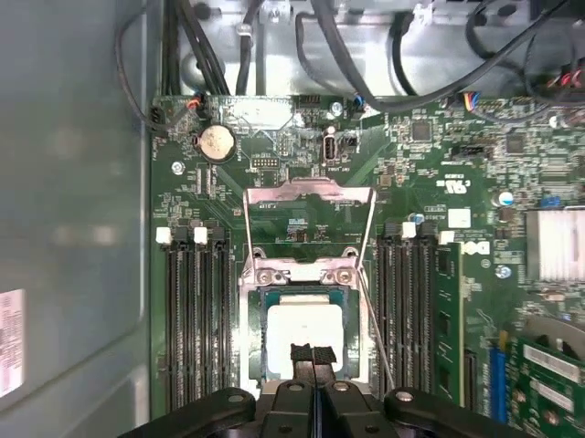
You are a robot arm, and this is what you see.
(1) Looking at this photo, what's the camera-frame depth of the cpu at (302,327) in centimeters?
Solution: 20.7
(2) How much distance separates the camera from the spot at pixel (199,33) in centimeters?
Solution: 22.5
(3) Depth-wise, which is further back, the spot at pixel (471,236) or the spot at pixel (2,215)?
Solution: spot at pixel (471,236)
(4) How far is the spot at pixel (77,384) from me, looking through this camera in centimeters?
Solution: 14.3
